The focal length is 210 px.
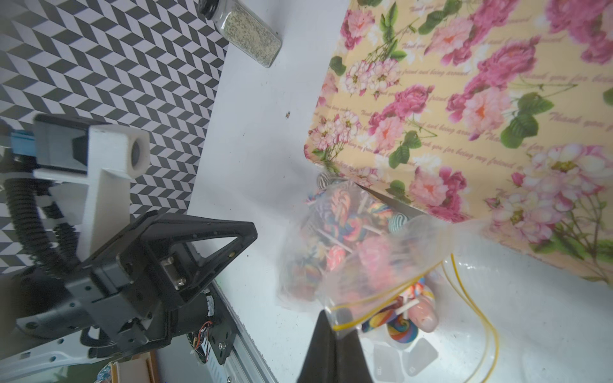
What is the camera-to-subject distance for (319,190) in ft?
0.798

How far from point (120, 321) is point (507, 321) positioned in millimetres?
266

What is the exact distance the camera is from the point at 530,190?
0.470 feet

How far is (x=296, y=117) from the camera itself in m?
0.316

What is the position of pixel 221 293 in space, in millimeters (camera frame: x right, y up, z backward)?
(-173, -160, -384)

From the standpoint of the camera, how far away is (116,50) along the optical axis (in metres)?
0.439

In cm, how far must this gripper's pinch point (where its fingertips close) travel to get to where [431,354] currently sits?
13.2

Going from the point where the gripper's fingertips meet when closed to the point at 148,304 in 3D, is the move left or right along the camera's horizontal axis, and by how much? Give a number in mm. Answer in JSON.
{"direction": "left", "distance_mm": 134}

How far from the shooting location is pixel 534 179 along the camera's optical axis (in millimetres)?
143

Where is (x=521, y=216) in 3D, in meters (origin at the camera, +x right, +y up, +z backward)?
(0.138, -0.011, -0.145)

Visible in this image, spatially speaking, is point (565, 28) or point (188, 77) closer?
point (565, 28)

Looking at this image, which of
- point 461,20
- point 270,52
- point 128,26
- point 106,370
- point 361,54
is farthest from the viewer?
point 106,370

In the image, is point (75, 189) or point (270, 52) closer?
point (75, 189)

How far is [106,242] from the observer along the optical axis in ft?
0.511

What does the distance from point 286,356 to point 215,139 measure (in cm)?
43.1

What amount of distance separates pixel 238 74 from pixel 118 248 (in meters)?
0.420

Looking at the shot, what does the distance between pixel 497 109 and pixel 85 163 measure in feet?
0.960

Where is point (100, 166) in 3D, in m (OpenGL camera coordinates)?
(-0.147, 0.020, -0.144)

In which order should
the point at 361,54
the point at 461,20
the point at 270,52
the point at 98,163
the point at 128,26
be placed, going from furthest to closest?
the point at 128,26
the point at 270,52
the point at 361,54
the point at 461,20
the point at 98,163

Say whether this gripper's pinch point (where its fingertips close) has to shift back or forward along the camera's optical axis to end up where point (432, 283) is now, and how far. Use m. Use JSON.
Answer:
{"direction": "forward", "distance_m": 0.083}

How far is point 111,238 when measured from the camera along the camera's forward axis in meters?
0.159

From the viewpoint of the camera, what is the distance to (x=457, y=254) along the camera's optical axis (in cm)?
16.9

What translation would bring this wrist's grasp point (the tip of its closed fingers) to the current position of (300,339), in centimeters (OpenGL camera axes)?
(-2.7, -10.6, -16.2)

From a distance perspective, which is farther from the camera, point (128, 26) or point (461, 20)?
point (128, 26)

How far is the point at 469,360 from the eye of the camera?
155 mm

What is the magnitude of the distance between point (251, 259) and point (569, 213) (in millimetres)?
345

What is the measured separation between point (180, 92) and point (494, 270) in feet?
2.180
